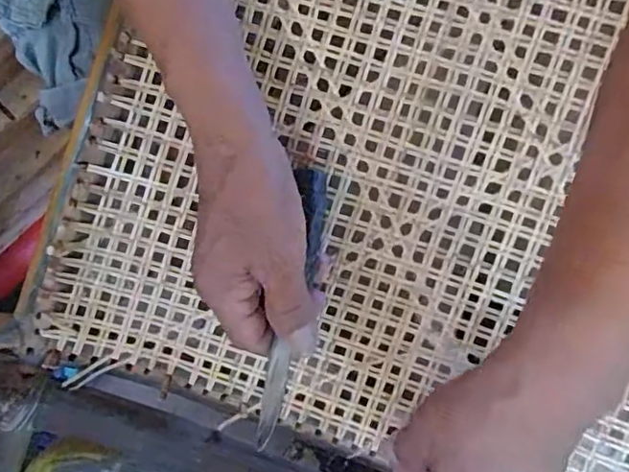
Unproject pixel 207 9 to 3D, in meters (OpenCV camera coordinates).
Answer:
(-0.053, -0.113, 0.255)

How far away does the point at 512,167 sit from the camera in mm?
340

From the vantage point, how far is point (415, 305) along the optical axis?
0.350 metres

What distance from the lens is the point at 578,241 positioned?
0.247m

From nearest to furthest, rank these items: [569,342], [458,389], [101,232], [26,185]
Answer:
1. [569,342]
2. [458,389]
3. [101,232]
4. [26,185]

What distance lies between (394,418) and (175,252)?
17.3 cm

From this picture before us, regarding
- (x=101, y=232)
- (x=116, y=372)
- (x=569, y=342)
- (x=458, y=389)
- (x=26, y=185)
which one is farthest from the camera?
(x=26, y=185)

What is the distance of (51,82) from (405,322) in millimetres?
287

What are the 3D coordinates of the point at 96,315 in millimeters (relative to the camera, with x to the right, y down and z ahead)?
(-140, 51, 329)

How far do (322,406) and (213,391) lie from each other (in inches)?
2.79

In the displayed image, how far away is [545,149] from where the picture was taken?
1.114 ft

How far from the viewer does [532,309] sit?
266 millimetres

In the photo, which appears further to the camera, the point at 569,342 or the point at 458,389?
the point at 458,389

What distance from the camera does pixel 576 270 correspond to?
244 mm

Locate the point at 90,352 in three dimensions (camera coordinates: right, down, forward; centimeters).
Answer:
(-14.7, 7.7, 33.8)

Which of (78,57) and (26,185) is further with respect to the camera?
(26,185)

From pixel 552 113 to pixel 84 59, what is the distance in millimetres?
288

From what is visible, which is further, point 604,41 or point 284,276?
point 604,41

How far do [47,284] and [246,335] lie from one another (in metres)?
0.133

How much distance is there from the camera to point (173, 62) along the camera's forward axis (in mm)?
245

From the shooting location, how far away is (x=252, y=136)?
260 mm

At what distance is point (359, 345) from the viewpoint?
35.3 centimetres
